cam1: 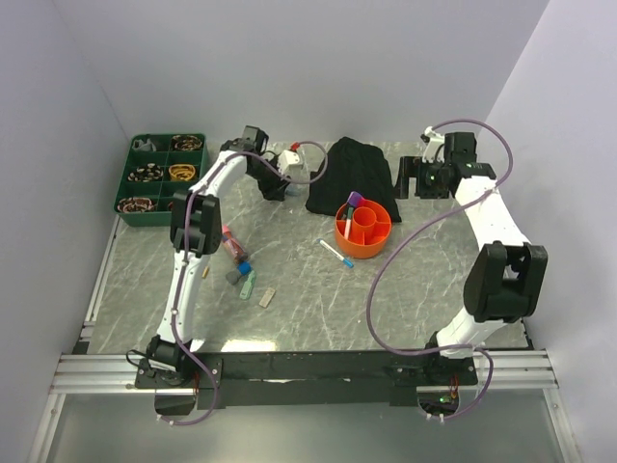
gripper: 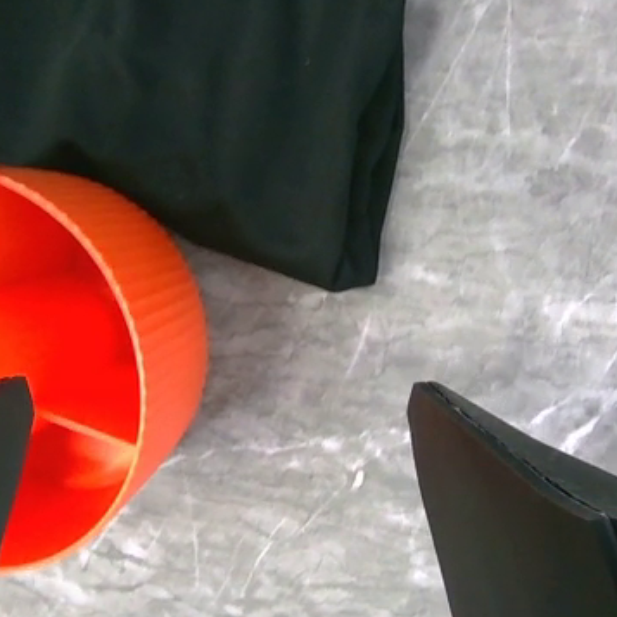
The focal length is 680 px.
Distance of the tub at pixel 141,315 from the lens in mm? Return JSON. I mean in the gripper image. {"value_mm": 223}
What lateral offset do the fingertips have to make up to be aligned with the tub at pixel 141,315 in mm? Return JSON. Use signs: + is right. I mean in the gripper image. {"right_mm": -27}
